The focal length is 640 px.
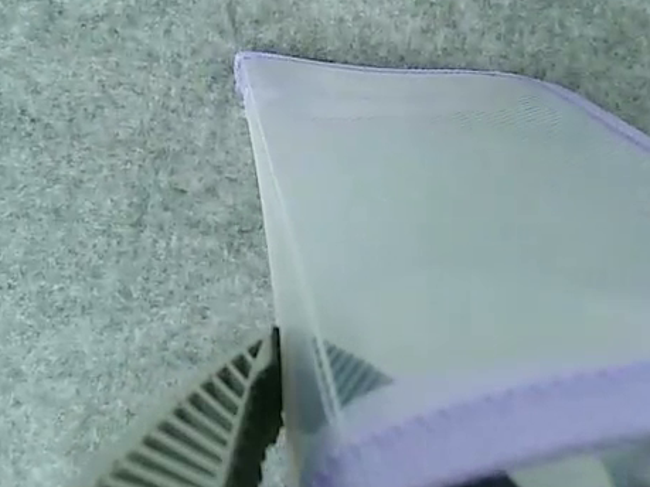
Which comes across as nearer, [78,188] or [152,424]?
[152,424]

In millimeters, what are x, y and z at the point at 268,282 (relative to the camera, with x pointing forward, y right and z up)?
(268, -24, -16)

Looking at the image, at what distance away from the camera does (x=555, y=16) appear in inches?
10.87

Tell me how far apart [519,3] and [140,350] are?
217 millimetres

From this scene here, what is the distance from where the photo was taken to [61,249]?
10.37 inches

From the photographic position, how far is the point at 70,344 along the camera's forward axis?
0.866ft

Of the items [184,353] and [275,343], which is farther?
[184,353]

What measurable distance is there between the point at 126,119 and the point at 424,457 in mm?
217

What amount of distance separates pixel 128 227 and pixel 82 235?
1.8 centimetres

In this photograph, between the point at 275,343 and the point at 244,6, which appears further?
the point at 244,6

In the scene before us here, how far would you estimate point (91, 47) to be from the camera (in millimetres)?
263

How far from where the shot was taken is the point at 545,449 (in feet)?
0.29

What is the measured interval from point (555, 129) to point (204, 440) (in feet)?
0.69

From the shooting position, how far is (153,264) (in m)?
0.27

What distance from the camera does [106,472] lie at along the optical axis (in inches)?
3.53

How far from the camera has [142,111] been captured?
0.26m

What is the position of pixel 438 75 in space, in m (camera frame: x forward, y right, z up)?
(0.268, 0.047, 0.070)
